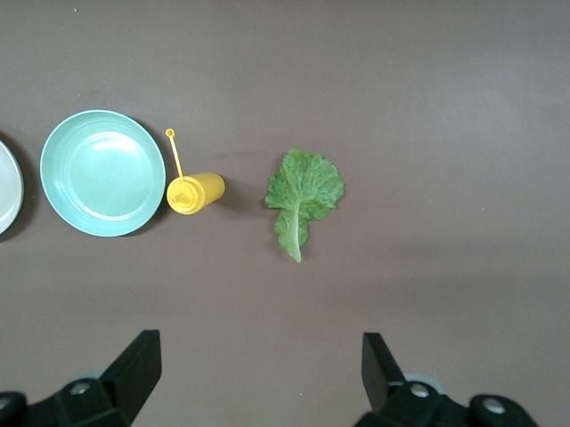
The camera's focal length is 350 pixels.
### What depth would a depth sensor at the camera report for point column 232, row 52 (mm)? Leave out the unit.
532

### Would you say point column 111, row 181 lies more than 900 millimeters from where the camera is? Reply YES or NO.
NO

### Point column 506, row 328: more than 800 millimeters from the lens or not? Reply YES or NO.
NO

### what depth is point column 419, row 369 at
(Unit: mm) Leave out the unit.
607

### Quick one: depth of point column 104, row 63 (mm)? Leave out the unit.
538

### Could you tell me how far apart point column 104, row 63 and point column 232, row 52 really are (mm)? Leave out the unit.
204

### how far is it point column 111, row 181 to point column 28, row 136
(Unit: mm) Leave out the unit.
155

